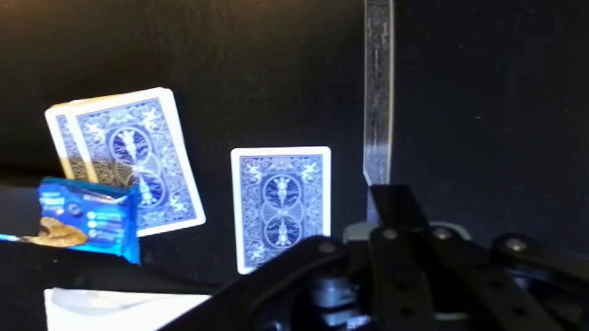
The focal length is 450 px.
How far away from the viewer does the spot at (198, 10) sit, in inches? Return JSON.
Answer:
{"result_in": 10.9}
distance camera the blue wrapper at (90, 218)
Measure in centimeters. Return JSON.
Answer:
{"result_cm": 29.2}
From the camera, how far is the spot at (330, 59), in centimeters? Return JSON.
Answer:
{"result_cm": 28.3}
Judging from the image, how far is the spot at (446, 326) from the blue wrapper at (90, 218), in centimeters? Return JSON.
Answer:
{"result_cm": 25.6}
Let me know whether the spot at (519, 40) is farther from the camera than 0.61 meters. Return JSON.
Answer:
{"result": false}
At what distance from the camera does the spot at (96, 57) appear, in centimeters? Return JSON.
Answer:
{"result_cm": 28.5}
